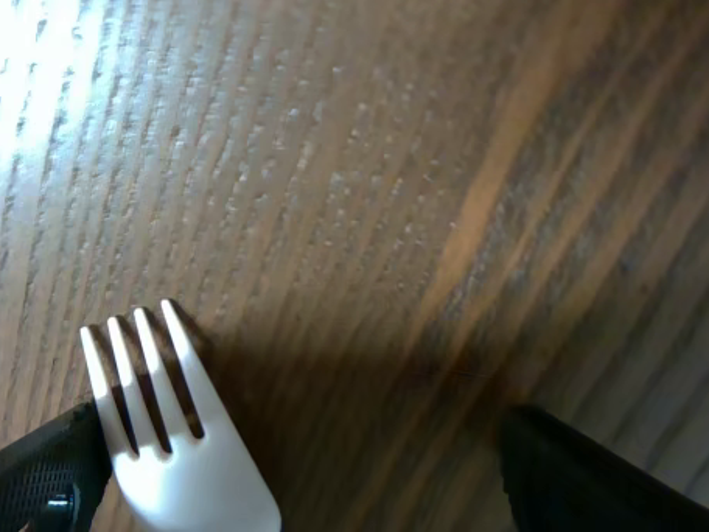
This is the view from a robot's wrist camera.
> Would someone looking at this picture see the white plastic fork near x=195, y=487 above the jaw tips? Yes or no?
no
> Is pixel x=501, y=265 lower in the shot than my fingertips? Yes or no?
no
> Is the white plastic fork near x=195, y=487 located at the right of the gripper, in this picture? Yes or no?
no
